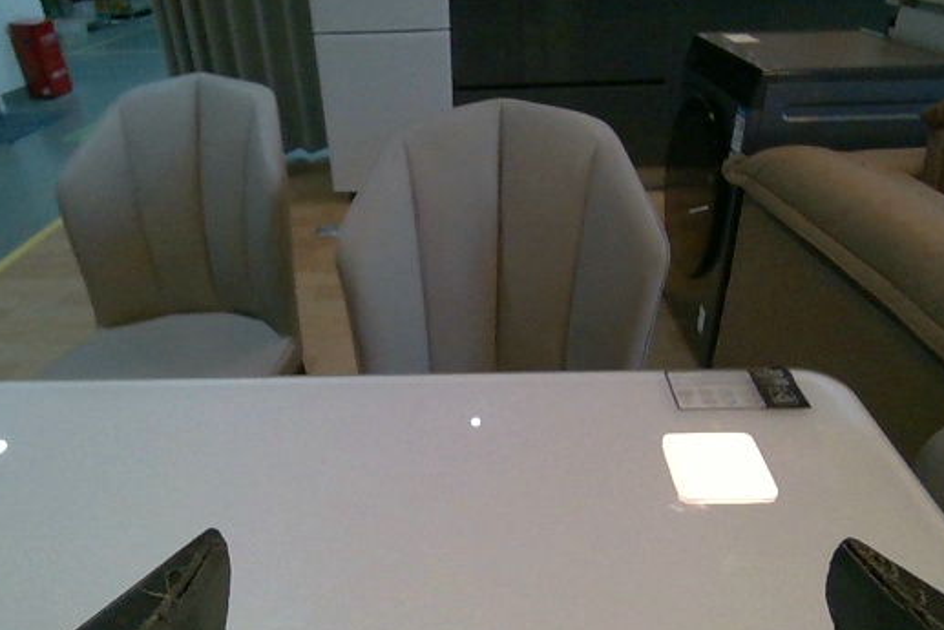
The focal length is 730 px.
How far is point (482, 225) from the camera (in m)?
1.03
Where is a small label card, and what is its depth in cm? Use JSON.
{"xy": [756, 388], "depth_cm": 79.7}
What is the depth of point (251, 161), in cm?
131.6
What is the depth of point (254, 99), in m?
1.29
